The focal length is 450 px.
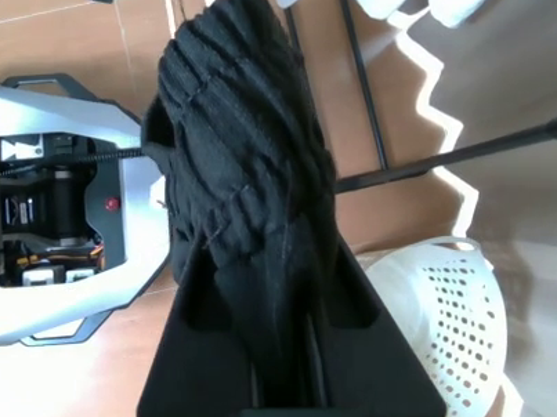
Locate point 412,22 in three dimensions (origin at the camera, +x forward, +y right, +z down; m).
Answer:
(1.292, 0.371, -0.519)

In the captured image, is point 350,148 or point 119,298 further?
point 350,148

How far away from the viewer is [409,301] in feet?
3.954

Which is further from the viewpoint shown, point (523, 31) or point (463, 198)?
point (463, 198)

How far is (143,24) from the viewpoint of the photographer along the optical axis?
117.8 cm

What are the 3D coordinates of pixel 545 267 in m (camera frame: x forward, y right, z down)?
(1.117, 0.623, 0.139)

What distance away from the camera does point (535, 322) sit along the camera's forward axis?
120.5cm

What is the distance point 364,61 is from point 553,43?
471 mm

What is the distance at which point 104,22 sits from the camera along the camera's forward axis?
1155 millimetres

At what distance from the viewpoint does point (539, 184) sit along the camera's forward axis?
1.068m

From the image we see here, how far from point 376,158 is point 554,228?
1.454ft

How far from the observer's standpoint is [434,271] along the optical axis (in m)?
1.180

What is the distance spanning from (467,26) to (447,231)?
527 millimetres

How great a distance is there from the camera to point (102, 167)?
96.7 cm

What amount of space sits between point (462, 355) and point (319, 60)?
2.717 ft

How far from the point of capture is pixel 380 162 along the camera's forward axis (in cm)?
127.2

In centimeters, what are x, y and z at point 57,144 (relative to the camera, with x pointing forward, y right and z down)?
(93.7, -48.7, -14.2)

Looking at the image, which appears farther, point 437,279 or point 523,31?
point 437,279

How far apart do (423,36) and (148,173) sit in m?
0.865

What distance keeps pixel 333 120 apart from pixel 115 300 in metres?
0.738

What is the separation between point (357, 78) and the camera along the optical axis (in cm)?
126.3
